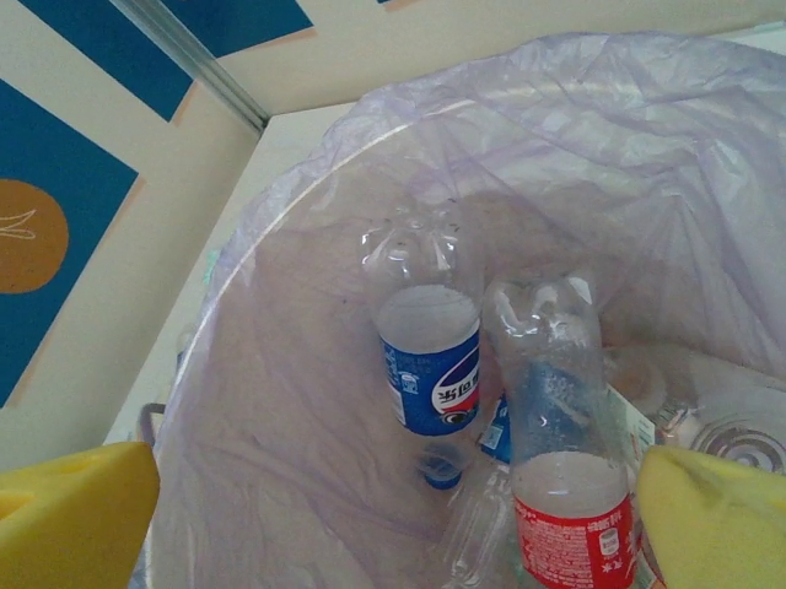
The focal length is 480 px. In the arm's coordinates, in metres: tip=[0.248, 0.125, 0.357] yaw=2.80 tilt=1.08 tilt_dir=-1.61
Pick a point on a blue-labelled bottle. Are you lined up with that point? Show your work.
Blue-labelled bottle: at (430, 356)
Going straight down, the gripper lands at: (582, 534)
Gap right in the picture ≈ -0.052 m
Gap up in the picture ≈ 0.084 m
Picture right, in the arm's axes = (cos(yaw), sin(yaw)) = (cos(2.80), sin(2.80)) = (-0.942, 0.335)
Picture up, in the arm's axes = (-sin(yaw), cos(yaw)) = (-0.335, -0.942)
Move = gap right · picture right + gap up · picture up = -0.052 · (-0.942, 0.335) + 0.084 · (-0.335, -0.942) = (0.021, -0.097) m
New position = tip + move = (0.248, 0.125) + (0.021, -0.097) = (0.269, 0.028) m
Distance to move = √(0.021² + (-0.097)²) = 0.099 m
Lined up (within 0.02 m)? 0.099 ≥ 0.02, so no
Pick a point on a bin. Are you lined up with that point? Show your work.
Bin: at (295, 405)
Going straight down, the gripper lands at: (582, 534)
Gap right in the picture ≈ -0.135 m
Gap up in the picture ≈ 0.068 m
Picture right, in the arm's axes = (cos(yaw), sin(yaw)) = (cos(2.80), sin(2.80)) = (-0.942, 0.335)
Picture up, in the arm's axes = (-sin(yaw), cos(yaw)) = (-0.335, -0.942)
Move = gap right · picture right + gap up · picture up = -0.135 · (-0.942, 0.335) + 0.068 · (-0.335, -0.942) = (0.104, -0.109) m
New position = tip + move = (0.248, 0.125) + (0.104, -0.109) = (0.352, 0.016) m
Distance to move = √(0.104² + (-0.109)²) = 0.151 m
Lined up (within 0.02 m)? 0.151 ≥ 0.02, so no
